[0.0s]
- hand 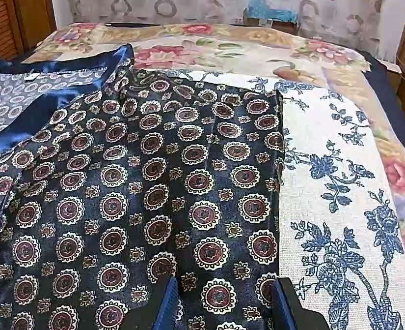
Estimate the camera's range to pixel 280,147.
I'd estimate 17 centimeters.
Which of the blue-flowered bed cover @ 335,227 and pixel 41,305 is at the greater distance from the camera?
The blue-flowered bed cover @ 335,227 sits farther back.
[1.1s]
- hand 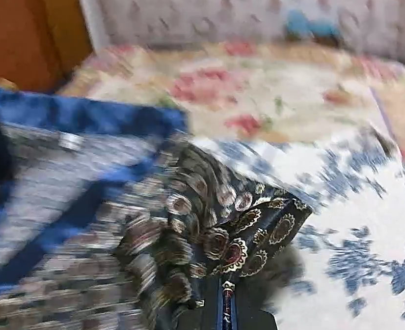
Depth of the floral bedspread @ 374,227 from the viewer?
Roughly 17 centimeters from the viewpoint.
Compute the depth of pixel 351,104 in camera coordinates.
It's roughly 80 centimeters from the lens.
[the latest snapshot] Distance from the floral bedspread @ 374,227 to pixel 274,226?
Looks like 8 centimeters.
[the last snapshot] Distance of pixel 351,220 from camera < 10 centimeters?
no
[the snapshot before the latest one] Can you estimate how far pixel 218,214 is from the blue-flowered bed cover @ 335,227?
About 6 centimeters apart.
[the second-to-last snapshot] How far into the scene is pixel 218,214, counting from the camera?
Somewhere near 14 centimeters.
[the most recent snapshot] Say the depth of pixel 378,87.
Its depth is about 88 centimeters.
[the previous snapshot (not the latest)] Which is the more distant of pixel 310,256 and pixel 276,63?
I think pixel 276,63.
